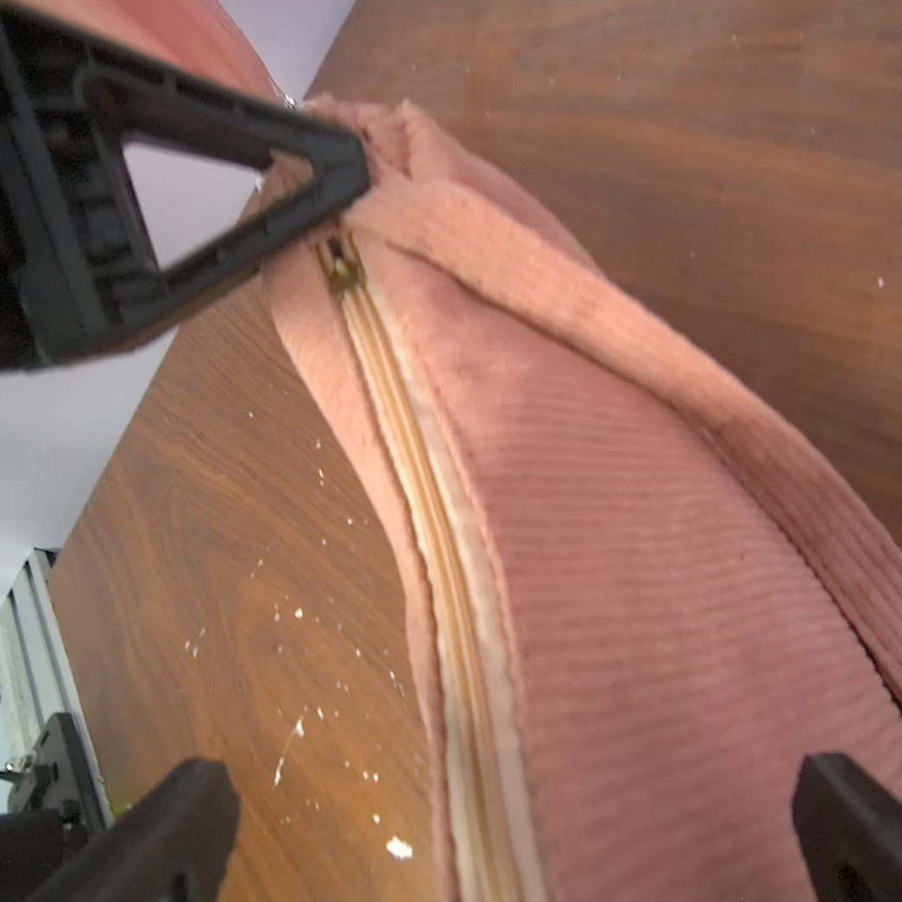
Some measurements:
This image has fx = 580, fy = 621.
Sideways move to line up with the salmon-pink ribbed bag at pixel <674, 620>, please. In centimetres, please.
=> 3.8 to the right
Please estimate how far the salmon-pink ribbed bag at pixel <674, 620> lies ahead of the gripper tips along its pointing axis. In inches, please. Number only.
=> 1.4
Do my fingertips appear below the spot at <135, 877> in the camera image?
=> no
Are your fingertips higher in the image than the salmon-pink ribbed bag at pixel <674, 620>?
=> no
